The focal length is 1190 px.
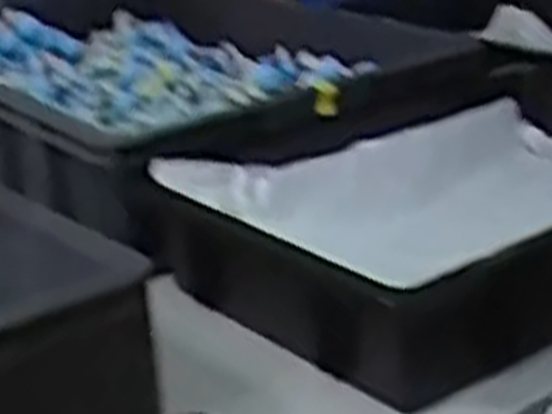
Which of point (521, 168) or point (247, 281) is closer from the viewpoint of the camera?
point (247, 281)

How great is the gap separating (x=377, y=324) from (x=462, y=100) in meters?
0.38

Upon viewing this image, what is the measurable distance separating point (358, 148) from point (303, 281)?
0.742 feet

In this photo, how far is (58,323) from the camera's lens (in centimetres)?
66.6

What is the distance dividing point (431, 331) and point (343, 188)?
0.822ft

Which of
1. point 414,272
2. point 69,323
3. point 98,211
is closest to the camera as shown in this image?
point 69,323

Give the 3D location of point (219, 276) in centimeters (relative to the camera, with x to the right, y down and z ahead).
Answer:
(-3.9, 4.9, 84.2)

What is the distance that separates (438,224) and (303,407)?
0.24 meters

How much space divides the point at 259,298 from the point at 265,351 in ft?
0.12

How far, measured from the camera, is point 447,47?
3.467 ft

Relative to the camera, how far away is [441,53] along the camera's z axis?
3.492ft

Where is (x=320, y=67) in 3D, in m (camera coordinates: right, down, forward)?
(0.042, -0.133, 1.139)

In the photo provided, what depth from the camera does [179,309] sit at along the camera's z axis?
2.900 feet

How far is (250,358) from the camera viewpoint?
2.671ft

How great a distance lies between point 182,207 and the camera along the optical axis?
0.84m

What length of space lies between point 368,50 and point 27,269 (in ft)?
1.65

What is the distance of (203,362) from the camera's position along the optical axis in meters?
0.83

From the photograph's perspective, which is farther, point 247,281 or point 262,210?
point 262,210

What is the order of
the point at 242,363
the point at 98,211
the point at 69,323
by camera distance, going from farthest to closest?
the point at 98,211, the point at 242,363, the point at 69,323

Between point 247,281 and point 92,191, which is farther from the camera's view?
point 92,191

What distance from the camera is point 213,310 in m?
0.87

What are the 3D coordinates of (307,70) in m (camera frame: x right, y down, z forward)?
(0.031, -0.130, 1.143)

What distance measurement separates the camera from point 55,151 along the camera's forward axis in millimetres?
988
